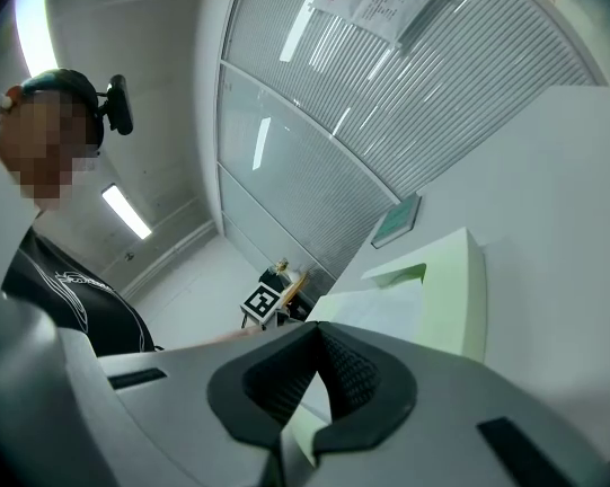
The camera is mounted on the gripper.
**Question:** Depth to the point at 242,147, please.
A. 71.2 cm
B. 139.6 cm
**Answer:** B. 139.6 cm

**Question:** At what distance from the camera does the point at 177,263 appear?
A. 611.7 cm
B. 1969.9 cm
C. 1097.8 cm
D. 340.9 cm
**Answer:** D. 340.9 cm

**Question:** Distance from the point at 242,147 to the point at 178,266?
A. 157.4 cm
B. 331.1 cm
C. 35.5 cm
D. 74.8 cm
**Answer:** B. 331.1 cm

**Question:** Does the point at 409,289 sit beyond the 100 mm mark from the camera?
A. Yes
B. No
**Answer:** A. Yes

